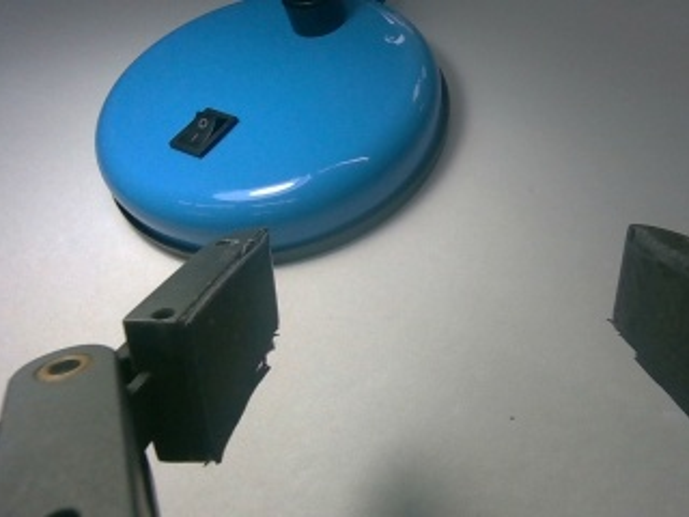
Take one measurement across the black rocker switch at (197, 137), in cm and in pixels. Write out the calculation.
Real size ≈ 2.0 cm
Edge pixels: (183, 152), (223, 112)
Apparent size = √((223 - 183)² + (152 - 112)²) = 57 px
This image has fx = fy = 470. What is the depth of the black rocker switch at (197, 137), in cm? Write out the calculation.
Depth = focal length × real size / apparent size = 470 × 2.0 / 57 = 16.5 cm
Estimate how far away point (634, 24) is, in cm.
22.1
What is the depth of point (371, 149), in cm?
15.9
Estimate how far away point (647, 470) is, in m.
0.119
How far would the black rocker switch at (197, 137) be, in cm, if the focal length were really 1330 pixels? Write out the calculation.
Depth = focal length × real size / apparent size = 1330 × 2.0 / 57 = 46.7 cm
